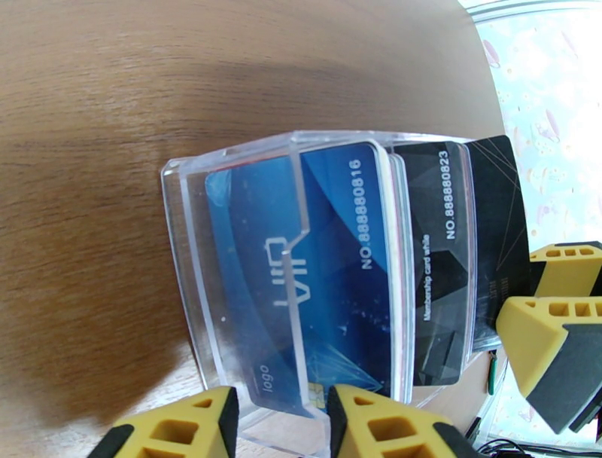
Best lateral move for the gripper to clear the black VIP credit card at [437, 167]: left.
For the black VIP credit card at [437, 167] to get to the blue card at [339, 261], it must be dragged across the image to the left.
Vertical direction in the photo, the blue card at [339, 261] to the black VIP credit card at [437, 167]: up.
